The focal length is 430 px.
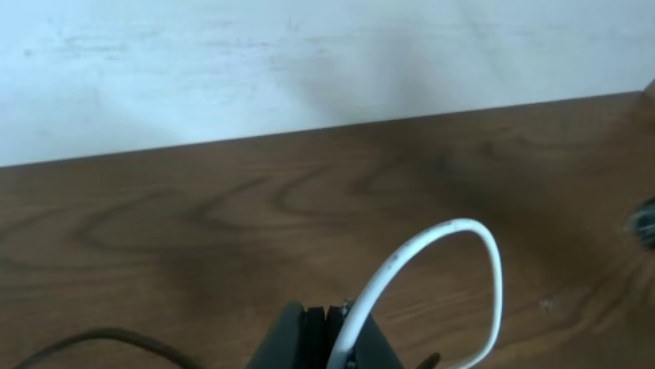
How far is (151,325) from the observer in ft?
1.282

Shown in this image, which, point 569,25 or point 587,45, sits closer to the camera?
point 569,25

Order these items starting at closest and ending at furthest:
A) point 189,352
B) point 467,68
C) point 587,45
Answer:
point 189,352
point 467,68
point 587,45

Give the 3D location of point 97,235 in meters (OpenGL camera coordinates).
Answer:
(-0.230, -0.050, -0.431)

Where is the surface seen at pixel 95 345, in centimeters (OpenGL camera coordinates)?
(-19.9, -13.8, -37.1)

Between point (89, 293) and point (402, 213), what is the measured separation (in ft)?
1.135

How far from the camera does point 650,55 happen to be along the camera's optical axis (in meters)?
0.767

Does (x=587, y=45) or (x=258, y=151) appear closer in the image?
(x=258, y=151)

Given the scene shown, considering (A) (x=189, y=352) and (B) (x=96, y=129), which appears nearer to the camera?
(A) (x=189, y=352)

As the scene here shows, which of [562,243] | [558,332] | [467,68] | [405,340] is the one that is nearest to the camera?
[405,340]

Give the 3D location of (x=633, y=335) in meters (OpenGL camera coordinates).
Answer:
(0.352, -0.173, -0.500)

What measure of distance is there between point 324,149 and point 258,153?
0.087m

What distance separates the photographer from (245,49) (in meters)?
0.448

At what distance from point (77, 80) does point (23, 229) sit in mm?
155

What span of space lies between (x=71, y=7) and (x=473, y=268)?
0.480 metres

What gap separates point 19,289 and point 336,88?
390 millimetres

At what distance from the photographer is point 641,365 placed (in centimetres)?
47.8

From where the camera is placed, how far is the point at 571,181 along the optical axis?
0.645 meters

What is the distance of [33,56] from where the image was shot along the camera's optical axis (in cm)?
37.3

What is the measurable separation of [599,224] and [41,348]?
2.190ft

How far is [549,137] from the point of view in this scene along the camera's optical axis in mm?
698

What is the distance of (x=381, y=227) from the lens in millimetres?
515

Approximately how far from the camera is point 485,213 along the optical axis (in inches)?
22.26
